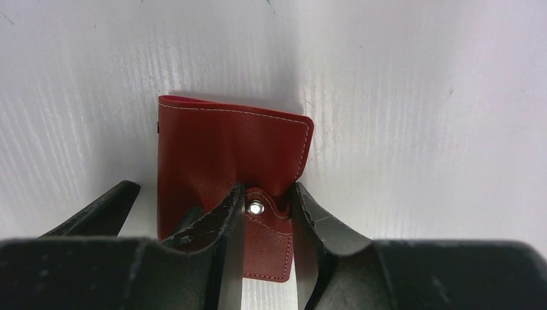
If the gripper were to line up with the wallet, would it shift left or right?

left

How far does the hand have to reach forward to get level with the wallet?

1.1 cm

